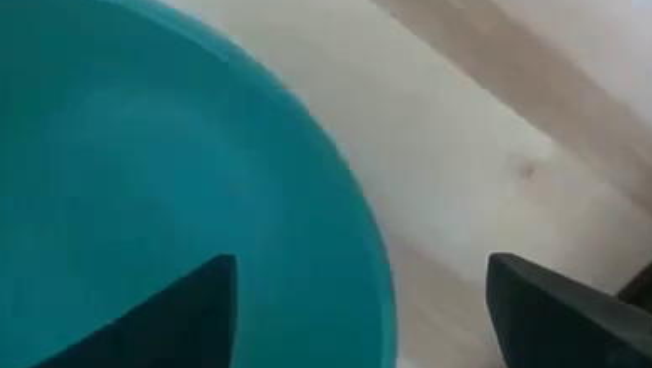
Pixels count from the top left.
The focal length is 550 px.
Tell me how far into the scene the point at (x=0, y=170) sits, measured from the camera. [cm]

15.2 cm

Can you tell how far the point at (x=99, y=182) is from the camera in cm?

16.6 cm

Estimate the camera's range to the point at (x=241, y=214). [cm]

16.8 cm

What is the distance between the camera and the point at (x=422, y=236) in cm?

17.7 cm

